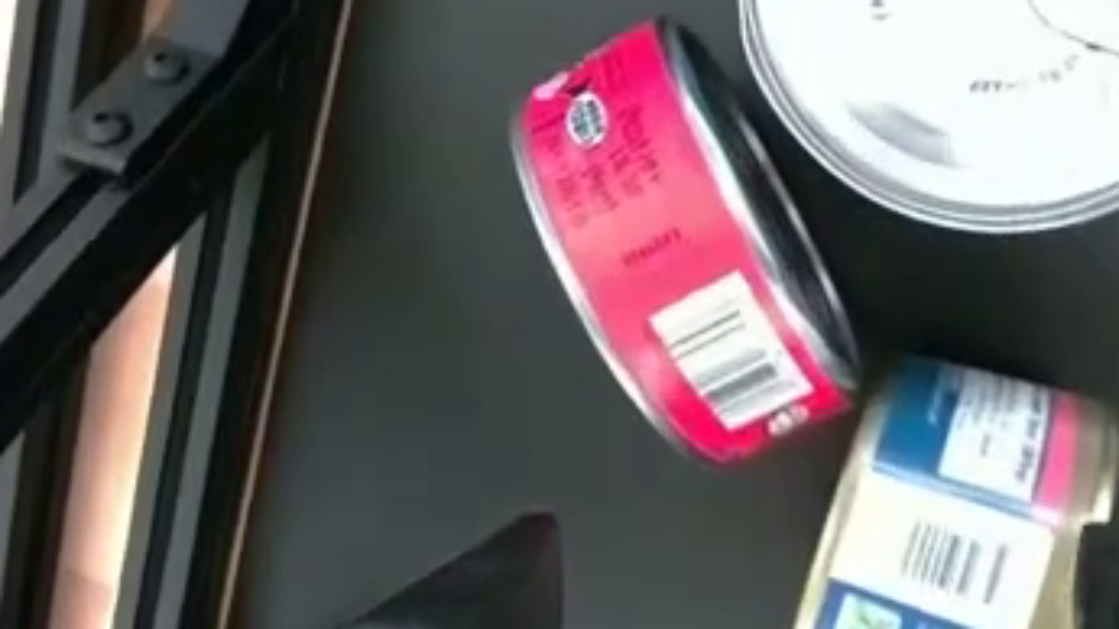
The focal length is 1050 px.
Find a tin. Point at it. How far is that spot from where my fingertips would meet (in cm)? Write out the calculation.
Where the fingertips would meet: pixel (795, 550), depth ~ 11.0 cm
Tin: pixel (669, 228), depth ~ 17.7 cm
Forward = object depth - fingertip depth = 17.7 - 11.0 = 6.7 cm
Right of the fingertips ~ -1.5 cm
Down from the fingertips ~ -4.2 cm
Total distance = sqrt(forward**2 + right**2 + down**2) = sqrt(6.7**2 + (-1.5)**2 + (-4.2)**2) = 8.0 cm
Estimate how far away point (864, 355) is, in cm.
25.6
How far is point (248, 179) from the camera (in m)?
0.256
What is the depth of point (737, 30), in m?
0.245
